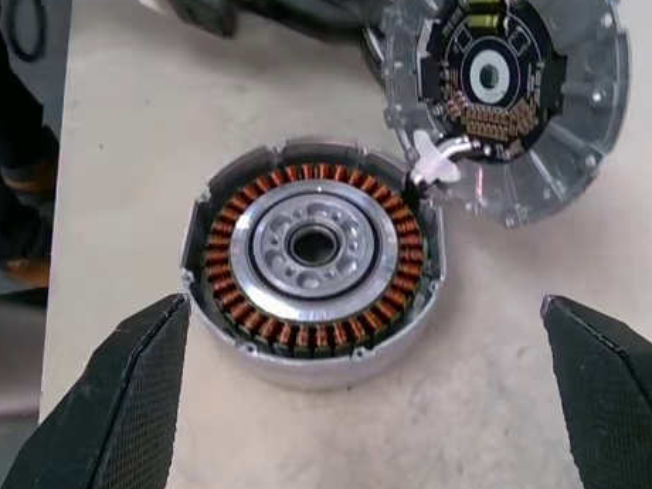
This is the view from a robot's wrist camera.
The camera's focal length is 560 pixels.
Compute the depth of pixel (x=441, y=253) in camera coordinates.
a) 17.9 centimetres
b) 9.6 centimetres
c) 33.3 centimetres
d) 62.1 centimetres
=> a) 17.9 centimetres
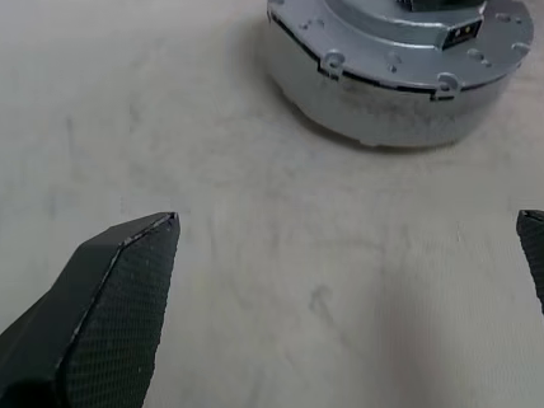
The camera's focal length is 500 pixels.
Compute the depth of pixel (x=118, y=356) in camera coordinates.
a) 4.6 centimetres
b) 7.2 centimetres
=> b) 7.2 centimetres
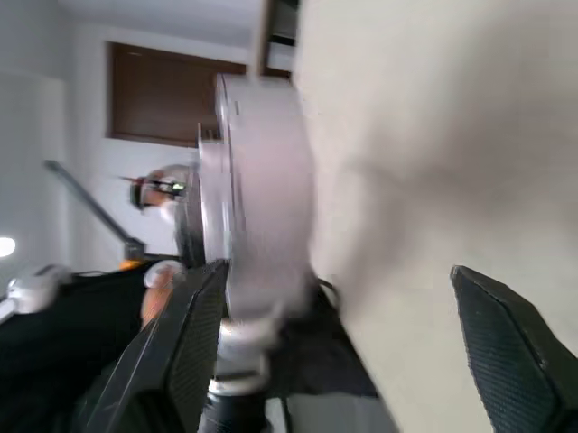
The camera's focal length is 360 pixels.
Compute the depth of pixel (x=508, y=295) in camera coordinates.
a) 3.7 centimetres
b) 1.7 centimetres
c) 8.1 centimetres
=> c) 8.1 centimetres
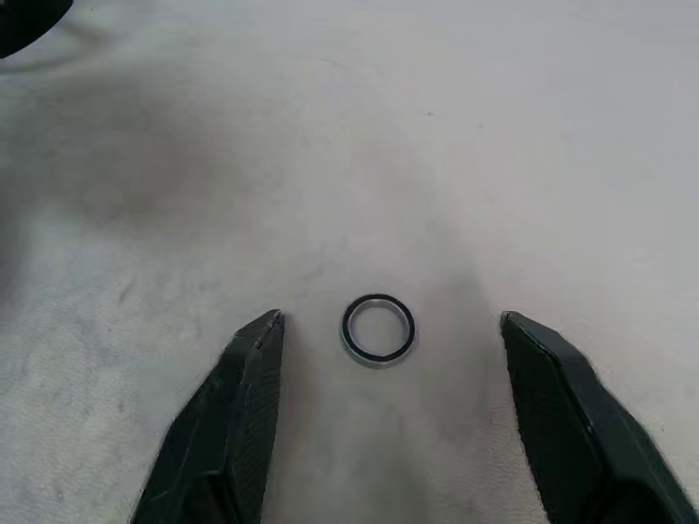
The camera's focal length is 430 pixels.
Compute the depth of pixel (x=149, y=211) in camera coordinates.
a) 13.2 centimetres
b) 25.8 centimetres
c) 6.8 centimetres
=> a) 13.2 centimetres
